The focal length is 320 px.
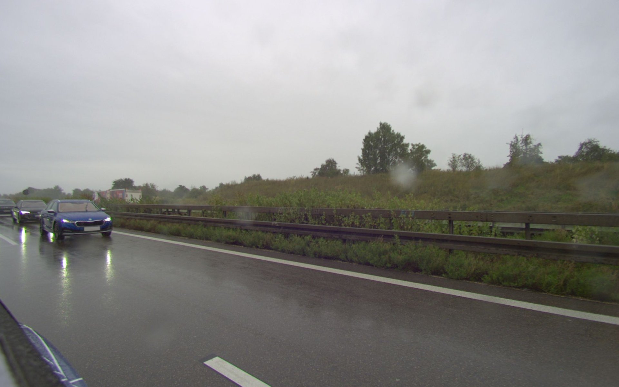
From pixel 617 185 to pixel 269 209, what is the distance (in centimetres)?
2905

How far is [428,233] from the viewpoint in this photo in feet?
24.8

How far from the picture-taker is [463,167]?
37.5 meters

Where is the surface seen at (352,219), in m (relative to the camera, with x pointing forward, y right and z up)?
(7.86, 1.18, -0.64)

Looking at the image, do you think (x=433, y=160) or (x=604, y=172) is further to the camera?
(x=433, y=160)

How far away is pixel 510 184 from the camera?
29.9 m

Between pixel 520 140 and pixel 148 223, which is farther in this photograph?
pixel 520 140

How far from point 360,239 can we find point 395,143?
50.9 metres

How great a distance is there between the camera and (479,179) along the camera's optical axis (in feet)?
108

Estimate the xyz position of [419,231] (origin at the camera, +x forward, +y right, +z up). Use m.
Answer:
(7.58, 2.71, -0.90)

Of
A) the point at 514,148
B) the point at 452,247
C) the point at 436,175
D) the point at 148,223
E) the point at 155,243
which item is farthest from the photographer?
the point at 514,148

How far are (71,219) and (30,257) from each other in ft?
13.8

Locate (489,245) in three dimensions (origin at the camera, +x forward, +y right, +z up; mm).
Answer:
(5811, 3331, -929)

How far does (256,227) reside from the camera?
10071 millimetres

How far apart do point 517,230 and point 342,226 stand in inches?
161

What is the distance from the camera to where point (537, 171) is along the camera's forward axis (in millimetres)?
30819

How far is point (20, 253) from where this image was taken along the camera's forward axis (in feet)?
29.5

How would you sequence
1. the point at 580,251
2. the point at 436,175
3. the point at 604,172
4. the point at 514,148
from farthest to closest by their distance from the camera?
the point at 514,148, the point at 436,175, the point at 604,172, the point at 580,251

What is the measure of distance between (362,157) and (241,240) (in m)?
51.7

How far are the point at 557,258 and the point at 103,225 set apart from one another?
14.1 meters

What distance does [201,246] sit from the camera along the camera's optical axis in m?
11.6

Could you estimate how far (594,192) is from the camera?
2466 centimetres

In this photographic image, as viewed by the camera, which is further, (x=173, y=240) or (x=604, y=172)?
(x=604, y=172)
